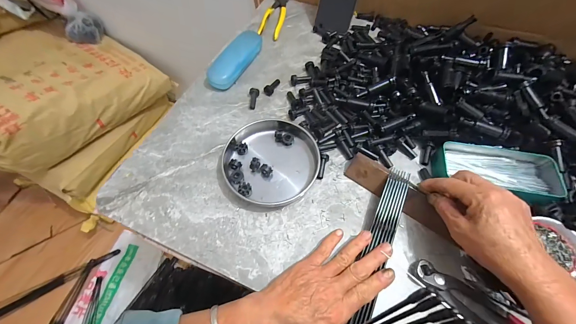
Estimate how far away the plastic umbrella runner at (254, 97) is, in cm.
43.5
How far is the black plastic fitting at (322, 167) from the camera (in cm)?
37.1
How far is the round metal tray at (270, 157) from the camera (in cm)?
37.6
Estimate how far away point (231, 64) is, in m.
0.457
